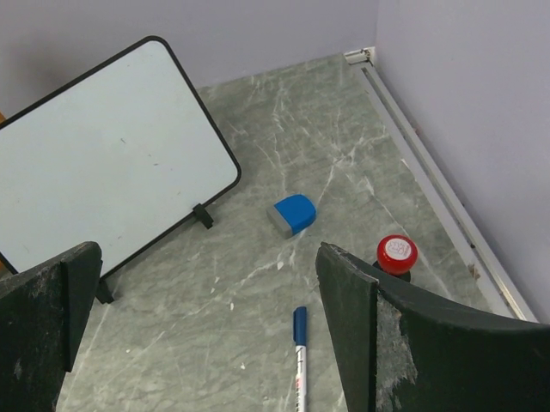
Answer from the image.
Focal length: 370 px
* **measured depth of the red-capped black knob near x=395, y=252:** 34.8cm
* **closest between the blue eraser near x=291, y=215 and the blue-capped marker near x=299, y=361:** the blue-capped marker
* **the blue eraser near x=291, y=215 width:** 5.6cm
